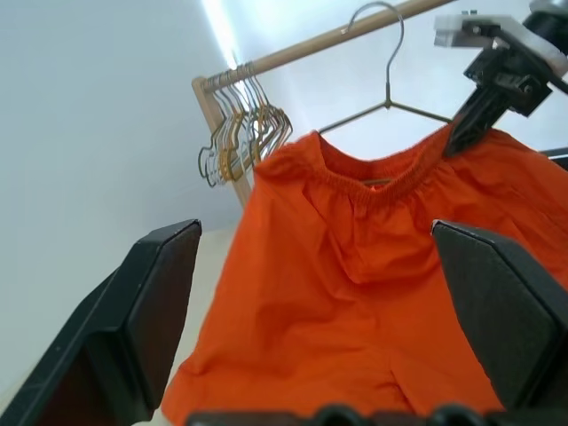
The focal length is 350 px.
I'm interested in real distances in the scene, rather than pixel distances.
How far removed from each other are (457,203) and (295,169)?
0.499ft

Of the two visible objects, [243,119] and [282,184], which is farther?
[243,119]

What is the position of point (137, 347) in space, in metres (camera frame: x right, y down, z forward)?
(-0.027, 0.025, 0.065)

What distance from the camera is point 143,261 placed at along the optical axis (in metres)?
0.074

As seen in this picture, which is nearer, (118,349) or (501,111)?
(118,349)

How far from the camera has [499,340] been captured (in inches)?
2.96

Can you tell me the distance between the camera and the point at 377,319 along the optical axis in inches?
12.73

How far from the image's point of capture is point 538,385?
0.214 ft

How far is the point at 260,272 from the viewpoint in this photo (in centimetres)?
31.5

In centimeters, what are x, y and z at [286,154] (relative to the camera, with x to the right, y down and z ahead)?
(0.2, -5.4, 33.7)

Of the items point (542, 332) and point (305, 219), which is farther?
point (305, 219)

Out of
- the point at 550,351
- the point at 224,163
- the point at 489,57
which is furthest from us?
the point at 224,163

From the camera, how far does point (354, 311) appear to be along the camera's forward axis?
33.0 cm

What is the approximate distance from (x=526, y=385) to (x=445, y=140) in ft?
0.984

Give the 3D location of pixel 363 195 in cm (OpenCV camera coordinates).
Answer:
(7.5, -1.5, 33.6)

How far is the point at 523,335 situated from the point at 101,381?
7.9 cm

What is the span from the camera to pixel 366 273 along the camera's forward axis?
12.97 inches

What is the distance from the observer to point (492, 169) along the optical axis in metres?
0.335

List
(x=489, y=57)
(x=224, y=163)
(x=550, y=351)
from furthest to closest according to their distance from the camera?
(x=224, y=163) → (x=489, y=57) → (x=550, y=351)

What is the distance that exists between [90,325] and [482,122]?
1.171ft

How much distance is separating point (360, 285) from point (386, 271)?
0.027 meters

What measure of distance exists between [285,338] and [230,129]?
576mm

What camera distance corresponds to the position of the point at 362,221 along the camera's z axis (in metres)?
0.343
